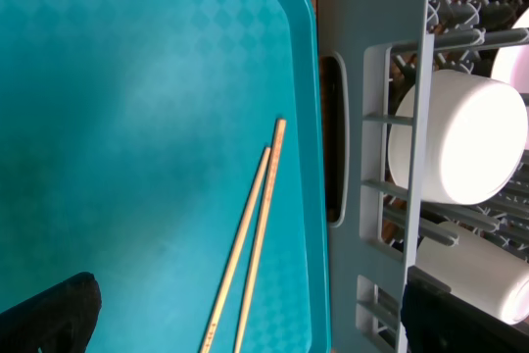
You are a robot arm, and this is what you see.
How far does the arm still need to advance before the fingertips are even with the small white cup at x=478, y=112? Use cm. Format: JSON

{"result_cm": 15.6}

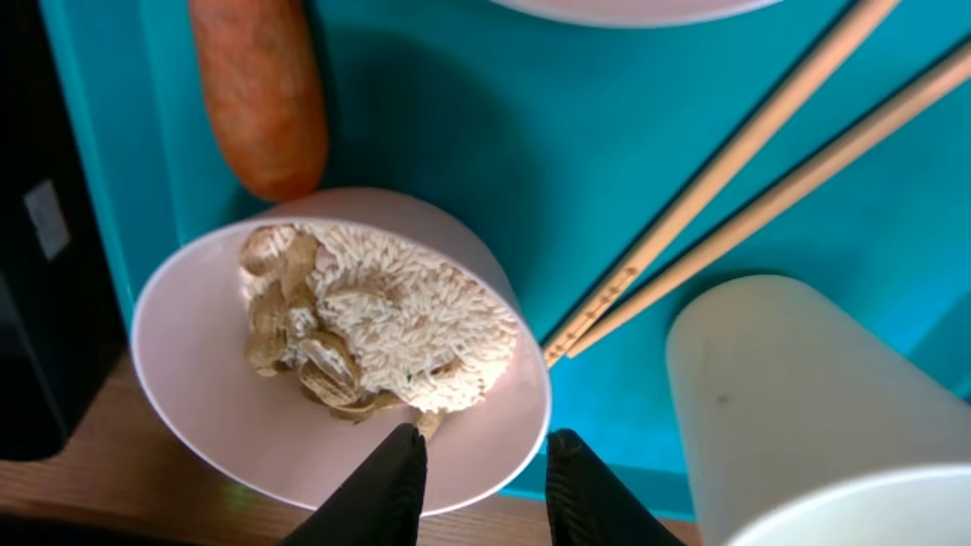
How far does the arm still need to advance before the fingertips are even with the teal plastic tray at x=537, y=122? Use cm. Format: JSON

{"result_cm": 7.8}

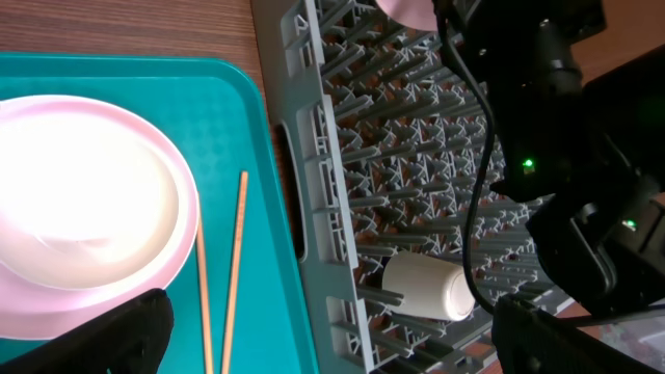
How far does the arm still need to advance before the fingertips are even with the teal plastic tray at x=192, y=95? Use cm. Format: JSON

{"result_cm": 27.4}

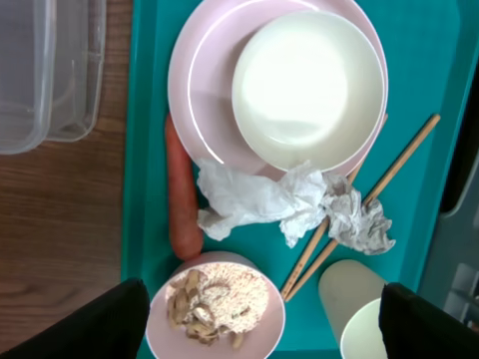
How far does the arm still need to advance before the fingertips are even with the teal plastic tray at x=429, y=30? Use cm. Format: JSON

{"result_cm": 25.9}

